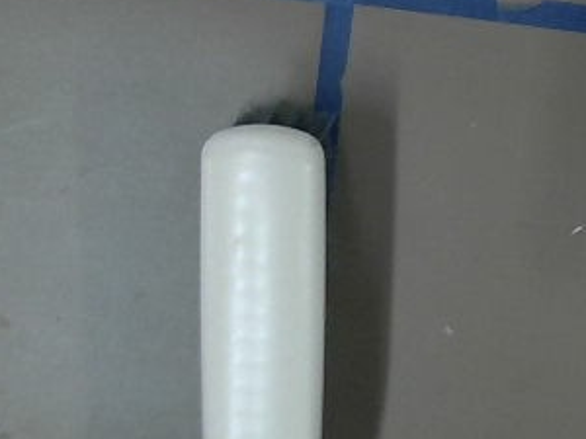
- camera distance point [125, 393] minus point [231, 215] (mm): 76
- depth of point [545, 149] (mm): 321
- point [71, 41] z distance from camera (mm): 331
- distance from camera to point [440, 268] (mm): 334
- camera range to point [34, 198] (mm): 344
